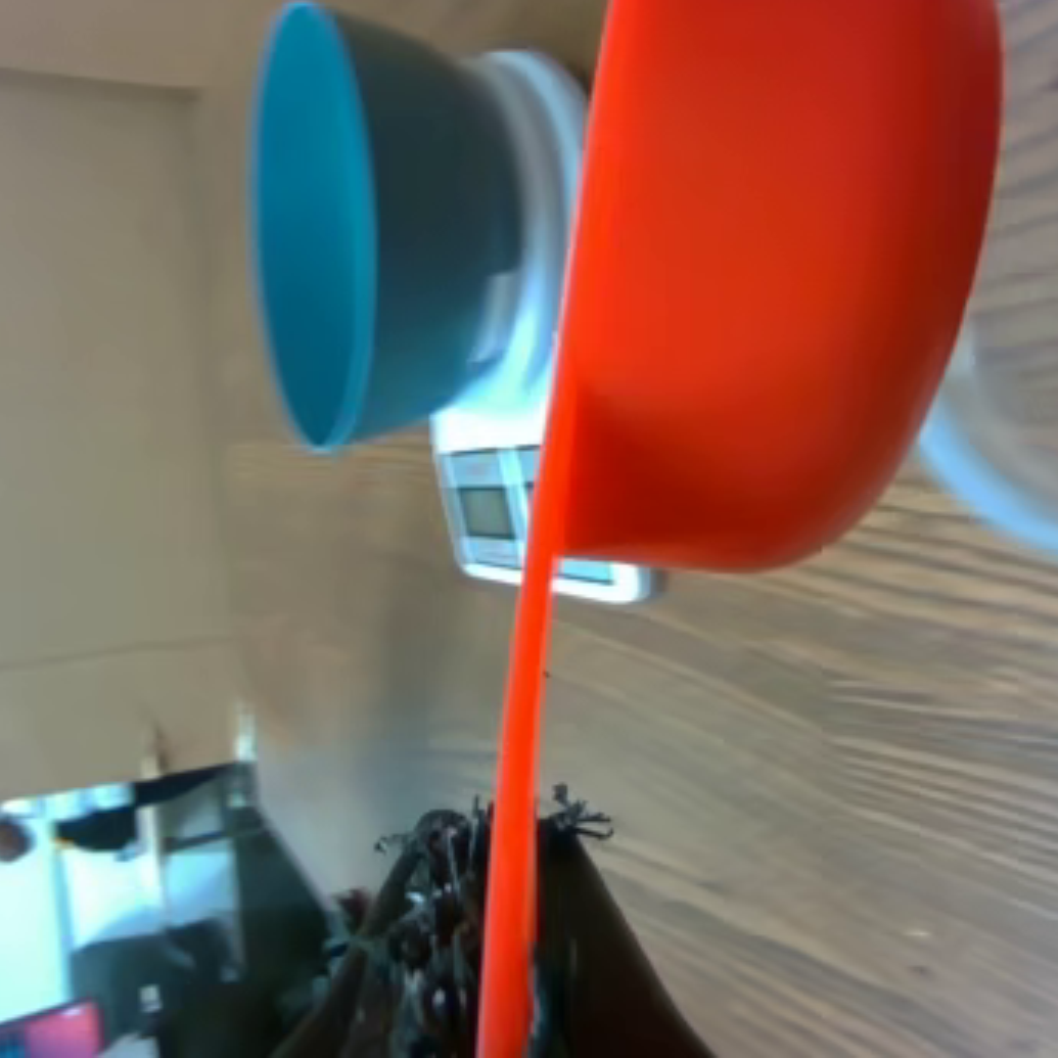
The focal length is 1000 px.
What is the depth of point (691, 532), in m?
0.097
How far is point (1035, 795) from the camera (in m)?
0.237
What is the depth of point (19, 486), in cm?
103.6
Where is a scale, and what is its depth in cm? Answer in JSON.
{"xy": [489, 427], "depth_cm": 43.5}
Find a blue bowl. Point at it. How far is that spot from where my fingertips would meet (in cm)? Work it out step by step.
Where the fingertips would meet: at (517, 867), depth ≈ 9.5 cm
Blue bowl: at (387, 225), depth ≈ 31.0 cm
Ahead = object depth - fingertip depth = 31.0 - 9.5 = 21.5 cm
Right of the fingertips ≈ -4.1 cm
Down from the fingertips ≈ -12.1 cm
Distance = sqrt(ahead^2 + right^2 + down^2) = sqrt(21.5^2 + (-4.1)^2 + (-12.1)^2) = 25.0 cm
